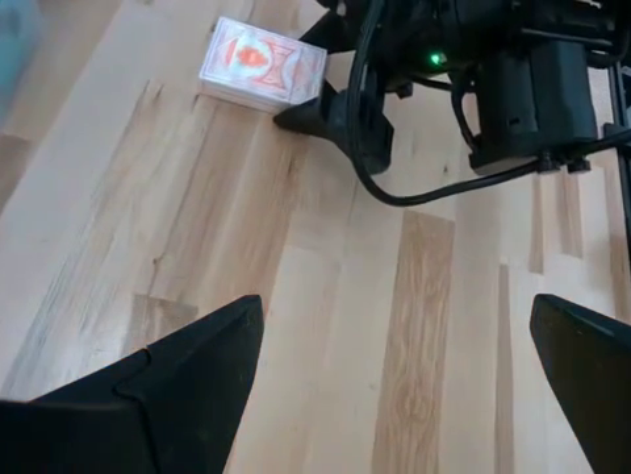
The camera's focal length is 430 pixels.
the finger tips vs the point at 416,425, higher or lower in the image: Higher
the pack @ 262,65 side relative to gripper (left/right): Left
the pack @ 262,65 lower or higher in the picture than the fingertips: Higher
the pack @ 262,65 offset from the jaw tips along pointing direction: 0.277 m
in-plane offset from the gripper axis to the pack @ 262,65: 0.095 m to the left; 0.072 m up
